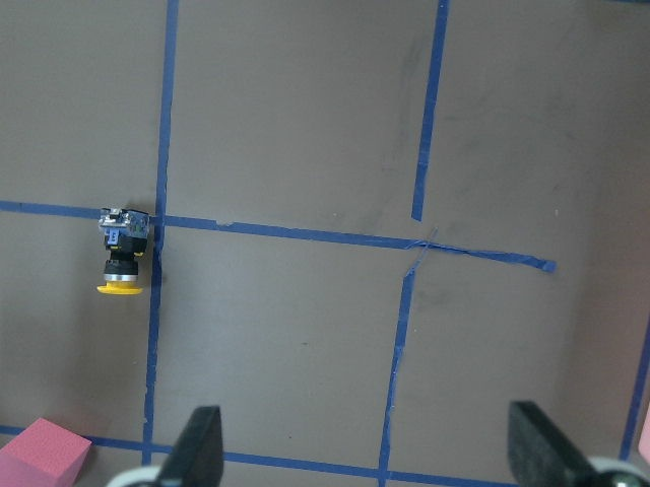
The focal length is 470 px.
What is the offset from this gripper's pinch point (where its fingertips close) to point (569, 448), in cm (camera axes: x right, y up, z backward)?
(4.8, 0.8, 4.5)

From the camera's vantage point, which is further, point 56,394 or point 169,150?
point 56,394

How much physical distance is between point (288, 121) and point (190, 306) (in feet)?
0.666

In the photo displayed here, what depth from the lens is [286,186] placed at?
0.443 m

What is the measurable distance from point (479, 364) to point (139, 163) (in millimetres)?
380

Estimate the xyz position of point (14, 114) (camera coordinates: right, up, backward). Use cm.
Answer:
(-29.5, 12.5, -44.5)

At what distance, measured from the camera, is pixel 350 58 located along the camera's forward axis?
0.425 meters

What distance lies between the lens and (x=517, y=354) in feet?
1.496

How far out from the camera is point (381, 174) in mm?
438

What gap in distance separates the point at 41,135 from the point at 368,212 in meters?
0.319

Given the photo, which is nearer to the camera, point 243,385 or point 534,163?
point 534,163

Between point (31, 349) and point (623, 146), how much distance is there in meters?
0.602

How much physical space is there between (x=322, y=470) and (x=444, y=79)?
398 millimetres

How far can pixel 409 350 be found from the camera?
1.509 ft

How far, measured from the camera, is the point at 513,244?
17.40 inches

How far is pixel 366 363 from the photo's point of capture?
463 millimetres

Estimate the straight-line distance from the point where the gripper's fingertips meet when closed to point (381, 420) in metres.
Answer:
0.334

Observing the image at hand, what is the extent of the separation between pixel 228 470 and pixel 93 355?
18.0 cm

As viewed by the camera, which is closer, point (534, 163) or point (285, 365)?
point (534, 163)

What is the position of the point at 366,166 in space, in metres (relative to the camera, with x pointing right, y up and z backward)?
(0.037, 0.073, -0.438)

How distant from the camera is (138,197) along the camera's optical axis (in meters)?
0.451

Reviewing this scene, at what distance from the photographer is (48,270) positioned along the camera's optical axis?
0.464 metres

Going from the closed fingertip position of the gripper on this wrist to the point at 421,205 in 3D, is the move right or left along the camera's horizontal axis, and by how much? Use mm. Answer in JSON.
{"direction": "right", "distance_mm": 77}

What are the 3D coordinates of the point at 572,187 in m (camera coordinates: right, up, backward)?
(0.226, 0.054, -0.433)

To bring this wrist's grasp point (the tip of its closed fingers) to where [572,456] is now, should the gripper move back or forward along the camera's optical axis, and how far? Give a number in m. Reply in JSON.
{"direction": "back", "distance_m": 0.048}
